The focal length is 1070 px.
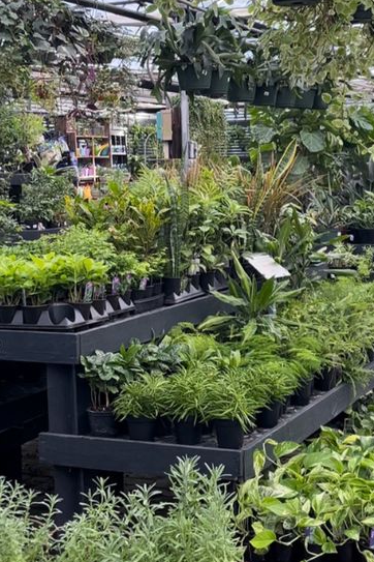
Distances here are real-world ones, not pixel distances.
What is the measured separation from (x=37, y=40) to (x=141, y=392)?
8.60ft

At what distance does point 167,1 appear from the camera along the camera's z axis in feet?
8.79

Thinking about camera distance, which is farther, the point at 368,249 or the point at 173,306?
the point at 368,249

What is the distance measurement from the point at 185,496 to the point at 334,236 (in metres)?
4.17

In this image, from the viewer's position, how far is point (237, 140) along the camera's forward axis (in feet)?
32.2

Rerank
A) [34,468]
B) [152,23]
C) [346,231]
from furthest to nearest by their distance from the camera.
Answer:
[152,23] > [346,231] > [34,468]

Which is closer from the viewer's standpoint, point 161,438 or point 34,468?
point 161,438

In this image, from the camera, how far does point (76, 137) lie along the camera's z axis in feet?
39.6

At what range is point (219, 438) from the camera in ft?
11.4

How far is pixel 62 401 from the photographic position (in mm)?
3637

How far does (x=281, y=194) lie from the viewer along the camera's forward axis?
5448mm

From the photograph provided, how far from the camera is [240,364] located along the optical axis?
386 centimetres

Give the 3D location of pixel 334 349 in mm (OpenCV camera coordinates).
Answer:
(583, 270, 4255)

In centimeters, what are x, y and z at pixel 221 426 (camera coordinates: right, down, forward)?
(11, 47, 346)

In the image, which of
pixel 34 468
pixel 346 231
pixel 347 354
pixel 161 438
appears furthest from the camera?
pixel 346 231

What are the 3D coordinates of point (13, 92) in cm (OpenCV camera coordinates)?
(-99, -108, 614)

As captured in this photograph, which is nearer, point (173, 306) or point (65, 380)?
point (65, 380)

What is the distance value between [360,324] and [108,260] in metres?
1.15

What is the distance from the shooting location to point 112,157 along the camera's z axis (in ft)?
57.7

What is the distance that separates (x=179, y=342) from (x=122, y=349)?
0.43 metres

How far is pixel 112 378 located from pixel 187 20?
2.57 metres

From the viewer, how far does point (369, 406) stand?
4846mm

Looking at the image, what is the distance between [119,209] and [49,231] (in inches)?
134
